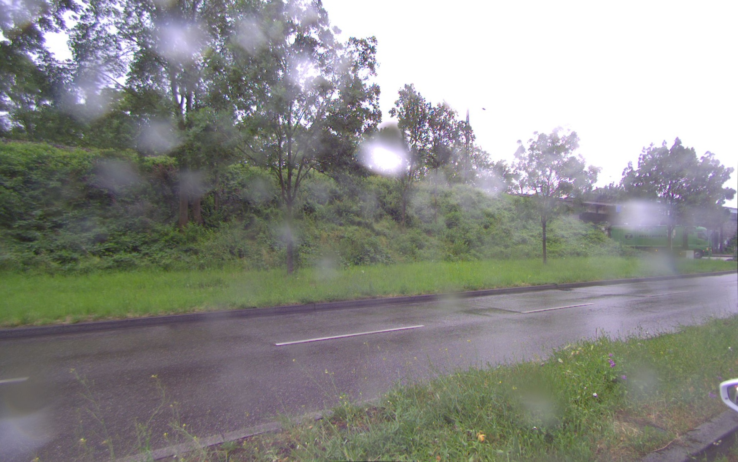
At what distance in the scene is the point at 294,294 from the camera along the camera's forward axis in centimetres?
985

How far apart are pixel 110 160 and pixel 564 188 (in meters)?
22.8

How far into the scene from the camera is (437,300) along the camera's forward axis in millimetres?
11865

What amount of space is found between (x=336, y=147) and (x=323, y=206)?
9.83 metres

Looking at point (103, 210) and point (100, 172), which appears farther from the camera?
point (100, 172)

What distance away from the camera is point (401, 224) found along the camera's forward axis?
2380 cm

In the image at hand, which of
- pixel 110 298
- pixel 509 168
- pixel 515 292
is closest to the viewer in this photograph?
pixel 110 298

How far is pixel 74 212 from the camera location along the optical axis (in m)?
15.2

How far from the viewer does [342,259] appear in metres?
16.7

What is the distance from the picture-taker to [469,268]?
1614 centimetres

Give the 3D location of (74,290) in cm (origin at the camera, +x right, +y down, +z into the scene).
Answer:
(-735, 135, 937)

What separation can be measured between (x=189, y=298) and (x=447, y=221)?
19.6 metres

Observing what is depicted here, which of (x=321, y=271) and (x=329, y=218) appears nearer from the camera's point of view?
(x=321, y=271)

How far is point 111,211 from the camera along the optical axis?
16297mm

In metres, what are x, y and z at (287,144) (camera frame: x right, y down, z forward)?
(-3.01, -3.05, 13.43)

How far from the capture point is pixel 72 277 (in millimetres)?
11317

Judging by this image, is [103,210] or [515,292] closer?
[515,292]

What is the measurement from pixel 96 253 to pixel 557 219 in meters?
33.1

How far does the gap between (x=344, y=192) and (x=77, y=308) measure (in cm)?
747

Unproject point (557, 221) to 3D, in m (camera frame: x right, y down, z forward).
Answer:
(16.46, -1.01, 33.54)

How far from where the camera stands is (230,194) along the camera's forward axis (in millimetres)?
21131

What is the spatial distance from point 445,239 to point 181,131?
1556 centimetres

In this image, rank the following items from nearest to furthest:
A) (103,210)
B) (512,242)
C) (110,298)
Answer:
(110,298) < (103,210) < (512,242)
